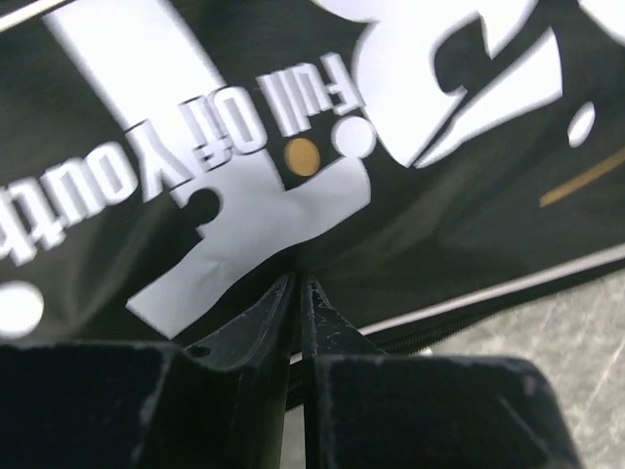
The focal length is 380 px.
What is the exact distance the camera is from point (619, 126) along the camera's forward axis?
188 millimetres

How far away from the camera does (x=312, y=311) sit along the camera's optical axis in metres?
0.103

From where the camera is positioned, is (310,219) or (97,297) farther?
(310,219)

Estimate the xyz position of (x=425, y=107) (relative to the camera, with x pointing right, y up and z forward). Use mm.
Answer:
(47, 53, 156)

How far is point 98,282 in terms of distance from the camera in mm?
128

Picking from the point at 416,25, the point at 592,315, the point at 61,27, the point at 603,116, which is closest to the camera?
the point at 61,27

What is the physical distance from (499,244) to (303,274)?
0.097 metres

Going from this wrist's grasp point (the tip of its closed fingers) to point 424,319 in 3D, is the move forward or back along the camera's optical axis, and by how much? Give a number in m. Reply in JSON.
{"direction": "forward", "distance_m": 0.024}

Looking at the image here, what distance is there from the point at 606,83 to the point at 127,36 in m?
0.208

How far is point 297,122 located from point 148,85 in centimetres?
5.1

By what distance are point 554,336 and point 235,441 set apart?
0.734 ft

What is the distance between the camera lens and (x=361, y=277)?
162 mm

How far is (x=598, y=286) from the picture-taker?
0.229 metres

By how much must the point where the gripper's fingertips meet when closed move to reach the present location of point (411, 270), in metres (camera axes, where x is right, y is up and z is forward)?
(0.050, 0.003, 0.018)

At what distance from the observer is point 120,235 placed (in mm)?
128

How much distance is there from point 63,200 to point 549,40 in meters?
0.203

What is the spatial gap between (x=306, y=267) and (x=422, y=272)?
54mm

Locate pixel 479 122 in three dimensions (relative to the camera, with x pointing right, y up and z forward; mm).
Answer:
(73, 49, 164)

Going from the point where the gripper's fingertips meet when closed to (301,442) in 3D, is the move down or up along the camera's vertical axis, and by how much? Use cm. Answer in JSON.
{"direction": "down", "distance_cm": 7.5}

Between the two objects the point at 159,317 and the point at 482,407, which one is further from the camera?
the point at 159,317

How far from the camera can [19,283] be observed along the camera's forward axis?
121 millimetres

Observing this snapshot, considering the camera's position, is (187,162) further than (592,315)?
No

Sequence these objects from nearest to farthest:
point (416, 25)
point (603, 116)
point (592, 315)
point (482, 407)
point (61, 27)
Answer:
1. point (482, 407)
2. point (61, 27)
3. point (416, 25)
4. point (603, 116)
5. point (592, 315)

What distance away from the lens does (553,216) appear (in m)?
0.189

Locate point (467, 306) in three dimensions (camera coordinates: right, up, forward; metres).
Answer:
(0.074, -0.033, 0.181)

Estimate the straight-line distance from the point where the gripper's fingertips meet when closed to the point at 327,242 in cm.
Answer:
2.0

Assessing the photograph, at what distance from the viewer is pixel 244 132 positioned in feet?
0.444
